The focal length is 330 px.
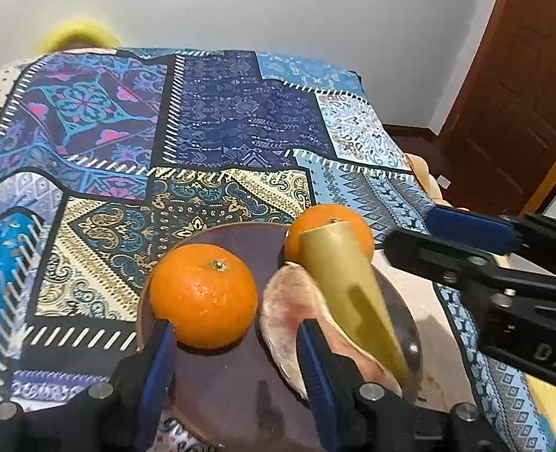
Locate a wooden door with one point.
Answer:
(535,57)

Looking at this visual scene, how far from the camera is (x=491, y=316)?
8.1 centimetres

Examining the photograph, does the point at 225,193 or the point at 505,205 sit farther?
the point at 505,205

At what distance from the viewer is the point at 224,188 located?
318 mm

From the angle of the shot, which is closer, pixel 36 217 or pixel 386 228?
pixel 36 217

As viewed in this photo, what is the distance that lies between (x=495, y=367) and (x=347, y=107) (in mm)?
395

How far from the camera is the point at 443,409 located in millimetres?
204

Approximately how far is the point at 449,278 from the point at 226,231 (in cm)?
17.8

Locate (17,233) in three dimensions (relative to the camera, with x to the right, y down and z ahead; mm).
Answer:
(-182, 3, 182)

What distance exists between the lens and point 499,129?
1621 millimetres

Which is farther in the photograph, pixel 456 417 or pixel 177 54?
pixel 177 54

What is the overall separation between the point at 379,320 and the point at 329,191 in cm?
20.8

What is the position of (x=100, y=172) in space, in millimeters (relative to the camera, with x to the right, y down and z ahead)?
(-164, -52, 277)

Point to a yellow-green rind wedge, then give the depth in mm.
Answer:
(351, 295), 178 mm

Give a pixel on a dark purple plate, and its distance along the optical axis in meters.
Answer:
(238, 398), 0.171 meters

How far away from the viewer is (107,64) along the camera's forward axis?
0.385 m

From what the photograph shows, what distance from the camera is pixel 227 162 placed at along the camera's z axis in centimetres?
33.9

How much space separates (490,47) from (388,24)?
0.781 m

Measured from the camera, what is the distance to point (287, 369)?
7.03 inches

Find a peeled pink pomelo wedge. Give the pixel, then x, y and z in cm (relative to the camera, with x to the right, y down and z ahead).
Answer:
[286, 311], at (0.6, 4.9, 18.6)

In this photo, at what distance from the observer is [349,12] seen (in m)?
1.244
